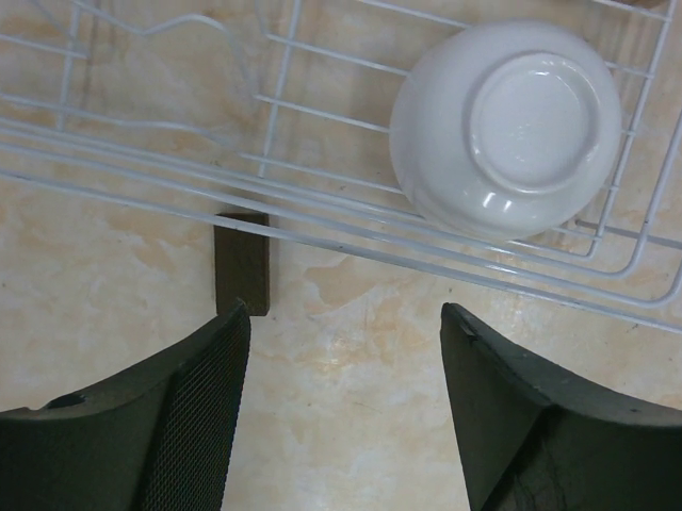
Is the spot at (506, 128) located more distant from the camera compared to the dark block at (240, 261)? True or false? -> false
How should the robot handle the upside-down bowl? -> Grip it gently by the rim or foot ring, since its smooth, glossy surface could slip or chip.
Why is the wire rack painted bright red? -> It isn't red; it's white or pale grey.
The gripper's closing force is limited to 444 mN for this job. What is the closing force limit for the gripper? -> The closing force limit is 444 mN.
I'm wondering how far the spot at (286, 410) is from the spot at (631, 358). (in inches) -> 8.8 inches
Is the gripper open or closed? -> The gripper is open, with a wide gap between its two fingers.
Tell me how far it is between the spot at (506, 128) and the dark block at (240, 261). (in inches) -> 6.2 inches
